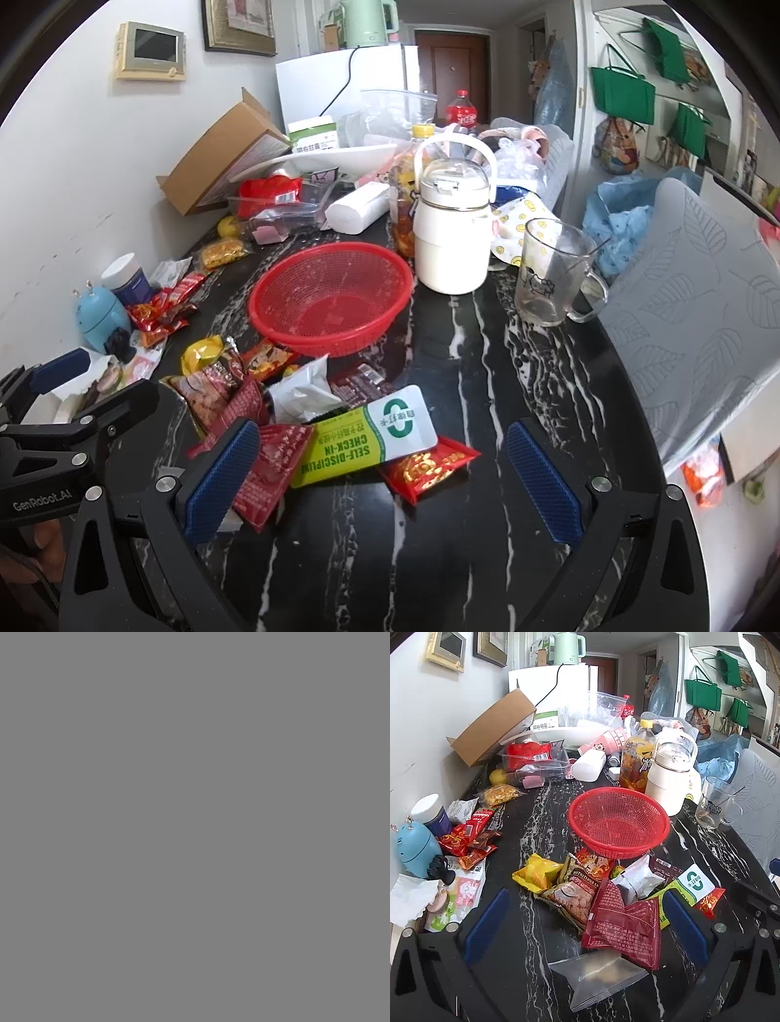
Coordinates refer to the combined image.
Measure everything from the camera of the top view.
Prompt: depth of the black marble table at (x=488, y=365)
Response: It's roughly 29.5 centimeters from the lens.

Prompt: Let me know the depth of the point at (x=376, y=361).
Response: Maybe 30.9 centimeters.

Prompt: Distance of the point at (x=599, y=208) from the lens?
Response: 114.1 centimeters or so.

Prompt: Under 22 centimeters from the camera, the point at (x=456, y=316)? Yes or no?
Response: no

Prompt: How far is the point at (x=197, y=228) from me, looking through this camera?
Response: 61.2 centimeters from the camera.

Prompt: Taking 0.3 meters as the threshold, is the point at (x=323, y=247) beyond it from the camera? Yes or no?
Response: yes

